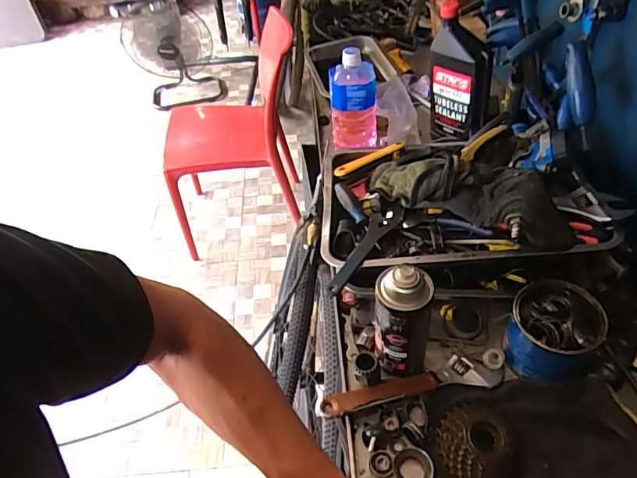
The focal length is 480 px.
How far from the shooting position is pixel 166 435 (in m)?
1.446

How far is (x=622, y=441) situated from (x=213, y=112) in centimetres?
180.3

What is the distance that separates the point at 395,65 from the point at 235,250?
1076mm

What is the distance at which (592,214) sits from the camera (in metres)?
0.624

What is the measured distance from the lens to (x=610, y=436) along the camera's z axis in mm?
545

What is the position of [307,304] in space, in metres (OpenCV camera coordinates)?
(-0.026, 0.150, 1.104)

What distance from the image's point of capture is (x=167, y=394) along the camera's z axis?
166.0 centimetres

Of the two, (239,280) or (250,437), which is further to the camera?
(239,280)

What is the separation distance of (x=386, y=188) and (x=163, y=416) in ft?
3.667

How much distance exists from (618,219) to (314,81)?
0.717 metres

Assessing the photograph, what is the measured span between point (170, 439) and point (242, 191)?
3.676ft

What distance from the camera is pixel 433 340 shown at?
658mm

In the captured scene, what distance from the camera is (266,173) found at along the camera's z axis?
2.255 meters

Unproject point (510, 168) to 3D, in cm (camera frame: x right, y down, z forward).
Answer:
(26.4, -9.7, 66.1)

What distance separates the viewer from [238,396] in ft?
1.388

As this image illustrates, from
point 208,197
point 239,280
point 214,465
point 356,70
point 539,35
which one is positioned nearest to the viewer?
point 539,35

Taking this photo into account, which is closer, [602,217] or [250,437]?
[250,437]

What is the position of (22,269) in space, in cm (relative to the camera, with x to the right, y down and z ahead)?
(-16.0, 1.7, 25.9)

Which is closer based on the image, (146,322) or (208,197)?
(146,322)

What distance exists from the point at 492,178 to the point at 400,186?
12.4 cm

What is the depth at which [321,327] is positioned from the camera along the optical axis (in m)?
1.327

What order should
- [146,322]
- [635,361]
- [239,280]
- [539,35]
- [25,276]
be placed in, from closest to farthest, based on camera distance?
[25,276] < [146,322] < [635,361] < [539,35] < [239,280]

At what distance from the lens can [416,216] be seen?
0.713 metres
